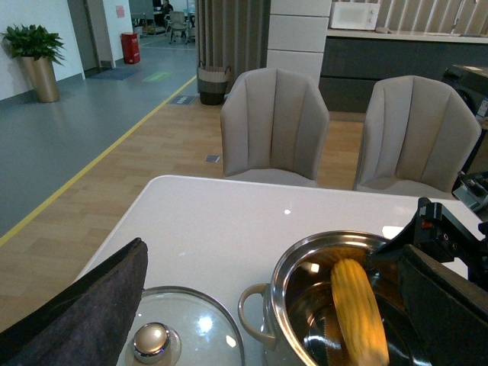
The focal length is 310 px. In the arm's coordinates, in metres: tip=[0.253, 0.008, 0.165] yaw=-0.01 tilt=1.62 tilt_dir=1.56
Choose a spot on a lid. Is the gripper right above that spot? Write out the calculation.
Lid: pixel (171, 335)
Where the gripper would land: below the image
Gap right in the image ≈ -0.095 m
Gap up in the image ≈ 0.190 m
Image right, in the arm's axes = (cos(yaw), sin(yaw)) = (cos(-0.01), sin(-0.01)) = (1.000, -0.010)
Image up, in the arm's axes = (-sin(yaw), cos(yaw)) = (0.010, 1.000)
Move = gap right · image right + gap up · image up = -0.095 · (1.000, -0.010) + 0.190 · (0.010, 1.000) = (-0.093, 0.191) m
Goal = tip + move = (0.253, 0.008) + (-0.093, 0.191) = (0.160, 0.199) m
Distance to move = √((-0.093)² + 0.191²) = 0.212 m
Lined up (within 0.02 m)? 0.212 ≥ 0.02, so no
